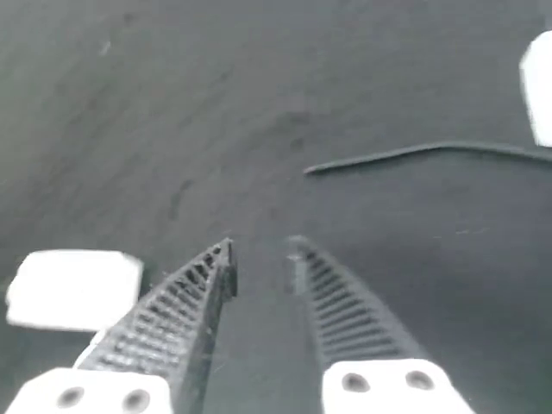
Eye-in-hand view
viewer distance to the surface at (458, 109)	7 inches.
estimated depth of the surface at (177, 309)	4 inches.
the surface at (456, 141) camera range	7 inches.
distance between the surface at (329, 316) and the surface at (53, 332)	6 inches.
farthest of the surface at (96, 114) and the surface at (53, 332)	The surface at (96, 114).
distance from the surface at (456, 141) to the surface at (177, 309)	6 inches.
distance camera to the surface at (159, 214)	8 inches.
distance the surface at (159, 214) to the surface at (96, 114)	3 inches.
